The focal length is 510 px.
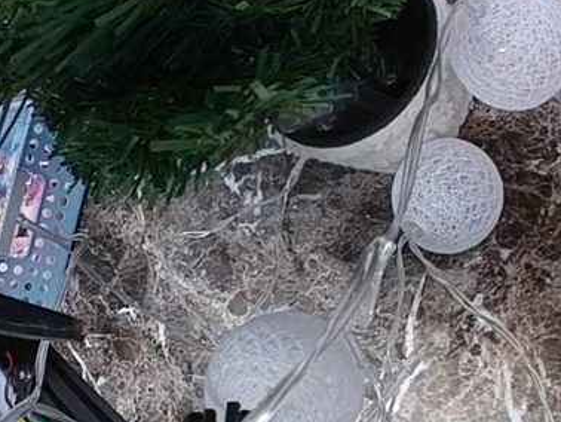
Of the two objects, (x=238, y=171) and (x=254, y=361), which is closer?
(x=254, y=361)

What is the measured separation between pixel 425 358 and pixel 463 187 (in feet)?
0.28

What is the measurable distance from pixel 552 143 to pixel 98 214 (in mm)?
382

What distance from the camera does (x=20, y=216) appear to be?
415mm

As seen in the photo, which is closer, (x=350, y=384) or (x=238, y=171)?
(x=350, y=384)

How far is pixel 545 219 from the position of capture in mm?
211

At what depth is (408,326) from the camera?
0.800 feet

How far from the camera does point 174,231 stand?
375 mm

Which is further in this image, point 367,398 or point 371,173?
point 371,173

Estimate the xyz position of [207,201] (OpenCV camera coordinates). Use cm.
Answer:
(-5.2, -0.7, 35.8)

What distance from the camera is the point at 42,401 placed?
0.46 meters

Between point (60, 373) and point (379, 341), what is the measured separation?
1.099ft

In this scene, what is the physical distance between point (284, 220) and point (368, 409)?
123mm

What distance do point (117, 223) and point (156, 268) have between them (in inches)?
2.92

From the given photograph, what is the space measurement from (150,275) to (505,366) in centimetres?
26.6

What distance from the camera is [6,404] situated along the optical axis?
505mm

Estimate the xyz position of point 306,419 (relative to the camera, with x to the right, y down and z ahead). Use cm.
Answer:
(0.8, 5.8, 13.5)

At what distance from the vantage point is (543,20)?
160 millimetres

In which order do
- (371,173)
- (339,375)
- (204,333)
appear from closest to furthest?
(339,375)
(371,173)
(204,333)

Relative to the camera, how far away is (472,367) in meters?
0.22

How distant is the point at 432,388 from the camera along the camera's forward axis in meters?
0.23

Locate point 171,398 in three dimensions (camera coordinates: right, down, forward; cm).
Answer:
(-7.5, 13.4, 34.0)

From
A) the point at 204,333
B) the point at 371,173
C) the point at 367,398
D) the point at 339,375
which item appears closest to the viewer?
the point at 339,375
